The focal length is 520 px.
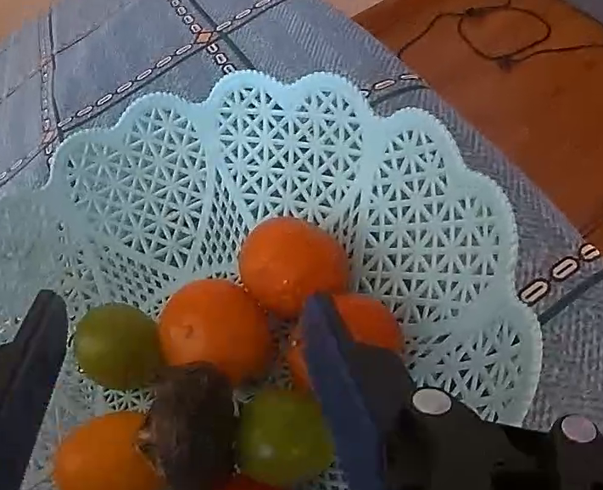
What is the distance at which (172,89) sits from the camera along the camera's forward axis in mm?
303

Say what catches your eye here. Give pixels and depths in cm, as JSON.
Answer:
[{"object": "basket", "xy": [355, 158], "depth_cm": 19.0}]

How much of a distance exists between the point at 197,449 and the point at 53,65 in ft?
1.219

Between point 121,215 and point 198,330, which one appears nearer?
point 198,330

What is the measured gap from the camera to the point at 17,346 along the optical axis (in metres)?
0.090

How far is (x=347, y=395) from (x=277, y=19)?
0.908 feet

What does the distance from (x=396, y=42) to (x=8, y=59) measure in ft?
3.741

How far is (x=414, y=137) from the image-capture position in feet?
0.549

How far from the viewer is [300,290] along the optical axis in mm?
168

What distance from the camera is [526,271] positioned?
0.590 feet

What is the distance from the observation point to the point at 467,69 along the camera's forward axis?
123.2 centimetres

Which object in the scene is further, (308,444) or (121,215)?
(121,215)

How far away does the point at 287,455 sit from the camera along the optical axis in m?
0.135

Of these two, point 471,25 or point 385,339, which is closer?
point 385,339

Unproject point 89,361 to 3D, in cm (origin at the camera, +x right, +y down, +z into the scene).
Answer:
(-7.4, 4.3, 17.3)

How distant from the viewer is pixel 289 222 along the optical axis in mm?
177

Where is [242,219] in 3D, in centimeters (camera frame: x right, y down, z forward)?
(-2.5, -1.1, 21.9)

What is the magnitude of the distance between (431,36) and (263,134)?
1.293 meters
